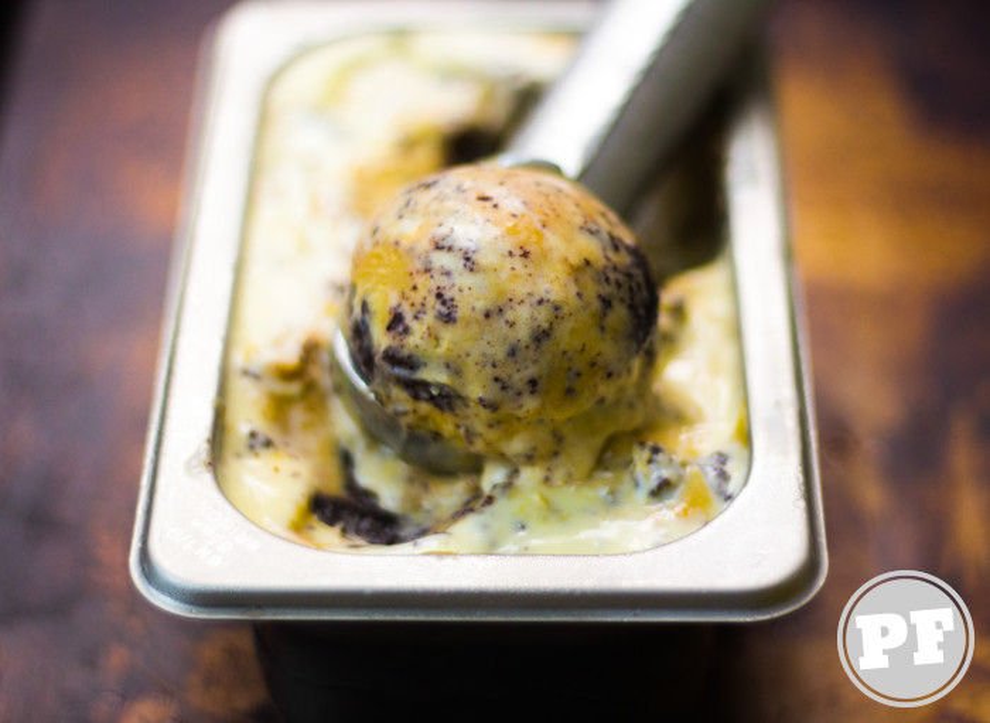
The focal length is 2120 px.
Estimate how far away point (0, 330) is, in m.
0.440
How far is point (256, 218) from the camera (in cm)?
39.2
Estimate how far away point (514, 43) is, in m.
0.430
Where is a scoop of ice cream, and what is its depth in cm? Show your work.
Pixel: (504, 311)
Edges: (357, 249), (645, 374)
Size in the image = √((645 - 357)² + (374 - 249)²) = 314 px
Real size ≈ 5.2 cm
Distance from the camera = focal length × real size / size in the image = 2120 × 5.2 / 314 = 35.1 cm
